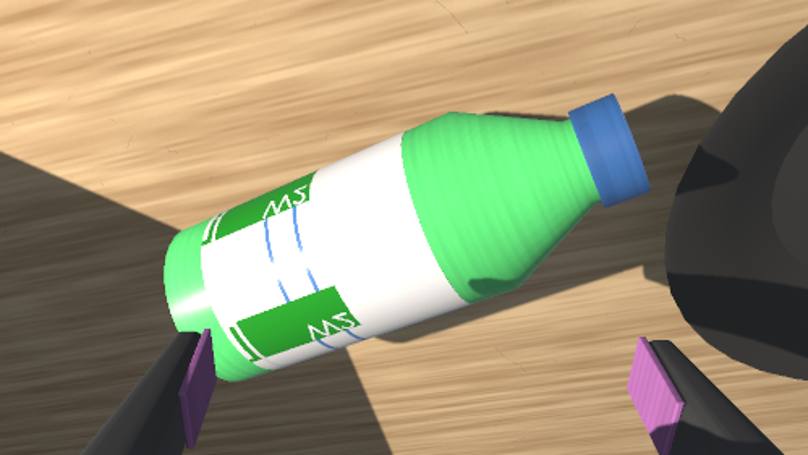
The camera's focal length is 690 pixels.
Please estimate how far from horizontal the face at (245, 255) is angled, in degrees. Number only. 59
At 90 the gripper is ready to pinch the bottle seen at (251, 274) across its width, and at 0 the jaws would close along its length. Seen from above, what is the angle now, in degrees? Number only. 29
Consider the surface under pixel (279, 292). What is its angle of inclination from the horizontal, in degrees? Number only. 30
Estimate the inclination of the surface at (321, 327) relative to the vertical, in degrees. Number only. 87
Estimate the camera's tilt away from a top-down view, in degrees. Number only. 40
